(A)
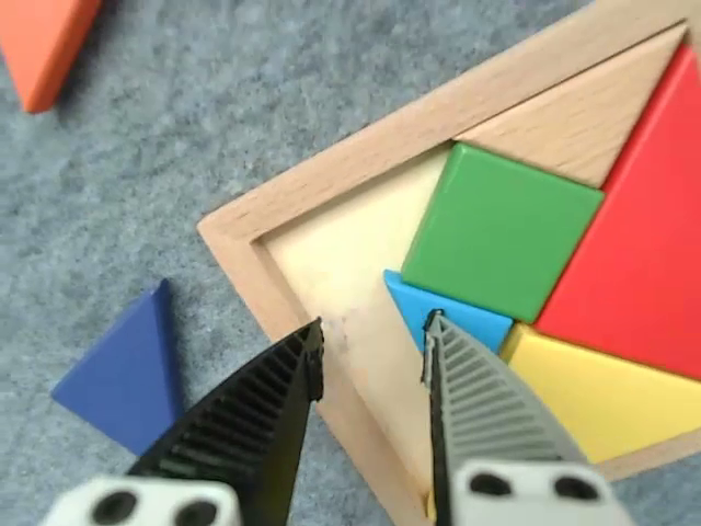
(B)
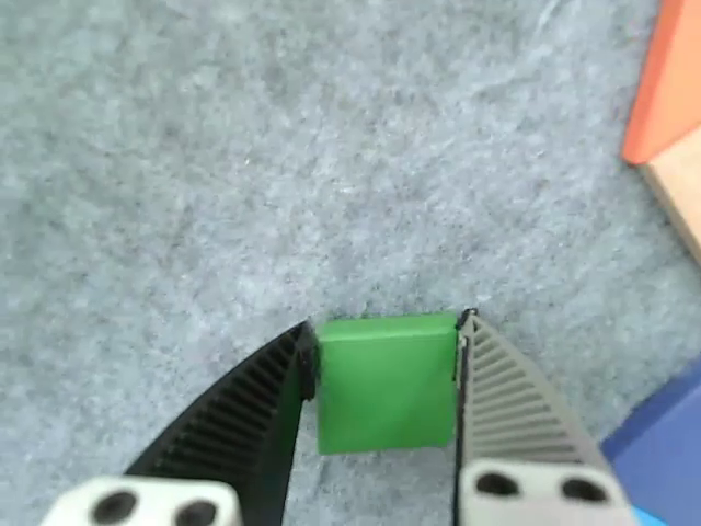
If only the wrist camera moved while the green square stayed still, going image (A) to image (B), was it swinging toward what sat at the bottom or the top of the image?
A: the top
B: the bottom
A

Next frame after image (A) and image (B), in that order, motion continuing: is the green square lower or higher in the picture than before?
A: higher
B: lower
B

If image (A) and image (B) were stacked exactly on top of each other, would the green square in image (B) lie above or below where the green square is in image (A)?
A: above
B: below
B

